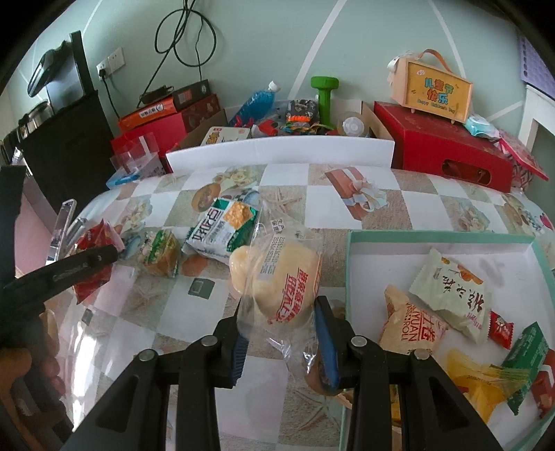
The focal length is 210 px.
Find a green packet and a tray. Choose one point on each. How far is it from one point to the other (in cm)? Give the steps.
Green packet: at (224, 229), depth: about 19.8 cm
Tray: at (405, 251), depth: about 17.8 cm
Gap across the image: about 17.3 cm
Depth gap = 19.8 - 17.8 = 2.0 cm
Distance = sqrt(gap across the image^2 + depth gap^2) = sqrt(17.3^2 + 2.0^2) = 17.4 cm
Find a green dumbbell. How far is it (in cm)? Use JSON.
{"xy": [324, 85], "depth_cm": 40.2}
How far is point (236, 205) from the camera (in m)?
0.21
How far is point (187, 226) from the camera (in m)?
0.24
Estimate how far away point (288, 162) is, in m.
0.32
